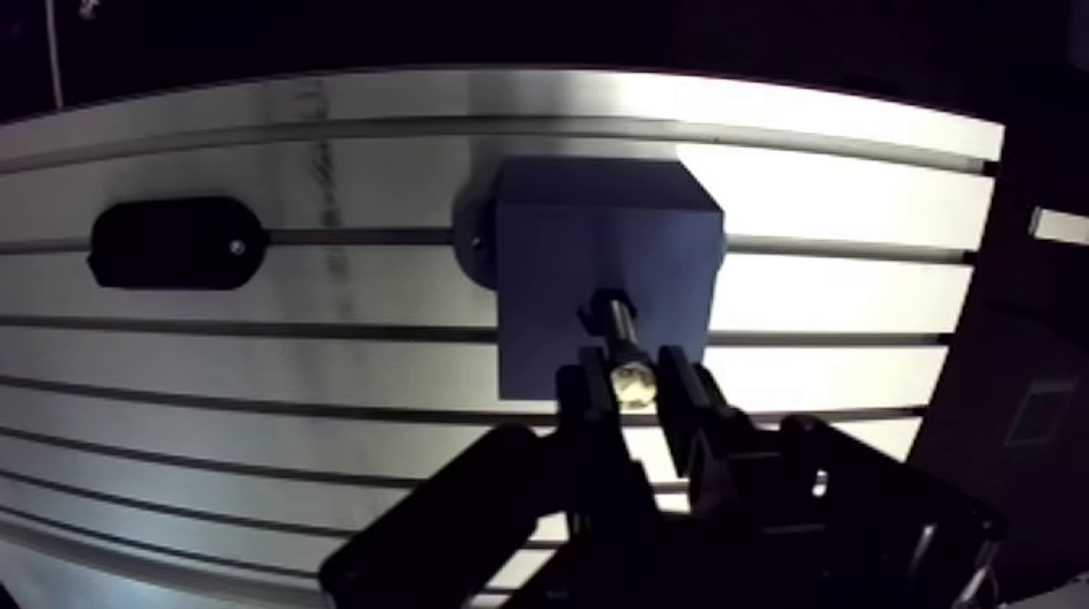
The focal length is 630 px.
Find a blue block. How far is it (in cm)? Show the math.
Pixel: (606, 221)
Endpoints: (498, 278), (715, 278)
Size in the image = 715 - 498 = 217 px
True size ≈ 7.3 cm
Depth = focal length * true size / size in the image = 630 * 7.3 / 217 = 21.2 cm
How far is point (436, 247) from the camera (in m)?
0.276
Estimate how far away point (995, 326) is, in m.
1.376
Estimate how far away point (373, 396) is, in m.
0.315
